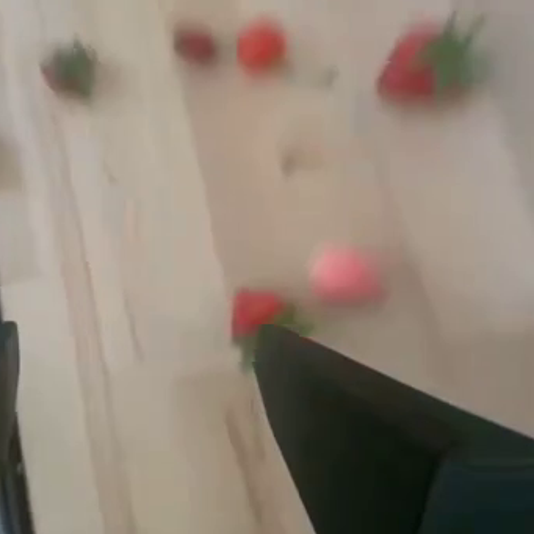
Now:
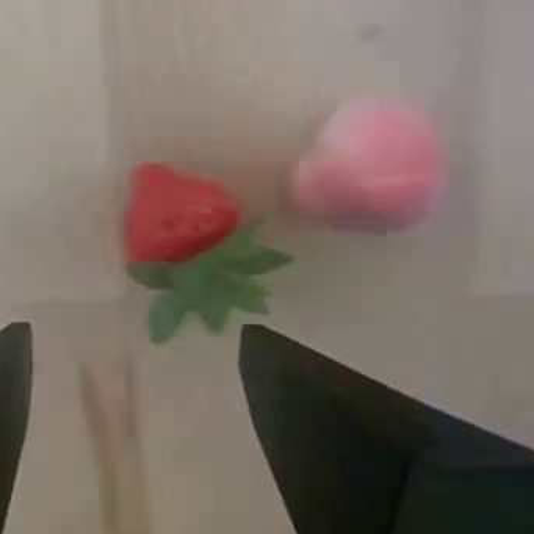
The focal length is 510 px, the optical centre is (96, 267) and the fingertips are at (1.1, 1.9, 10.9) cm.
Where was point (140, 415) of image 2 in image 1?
[265, 444]
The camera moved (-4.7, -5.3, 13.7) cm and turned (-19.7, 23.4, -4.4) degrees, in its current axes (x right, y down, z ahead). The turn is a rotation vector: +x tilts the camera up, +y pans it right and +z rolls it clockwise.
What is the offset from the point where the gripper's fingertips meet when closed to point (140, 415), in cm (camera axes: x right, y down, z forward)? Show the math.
Same point in image 1: (265, 444)
Lens distortion: small
With the camera's turn undone = (265, 444) rotated by (19.7, -23.4, 4.4) degrees = (40, 260)
Disparity in y = 260 - 415 = -155 px
Pixels from centre = 260 - 267 = -7 px
Depth = (focal length * move down - pixels from centre * move ahead) / disparity = (510 * (-5.3) - (-7) * 13.7) / (-155) = (-2703 - (-95.9)) / (-155) = -2607.1 / (-155) = 16.8 cm
Right of the camera = (x - centre x) * depth / focal length = (140 - 96) * 16.8 / 510 = 1.4 cm
Down from the camera = (y - centre y) * depth / focal length = (415 - 267) * 16.8 / 510 = 4.9 cm
From the fingertips = (right, down, depth) - fingertips = (1.4, 4.9, 16.8) - (1.1, 1.9, 10.9) = (0.3, 3.0, 5.9) cm
Between the fingers? no
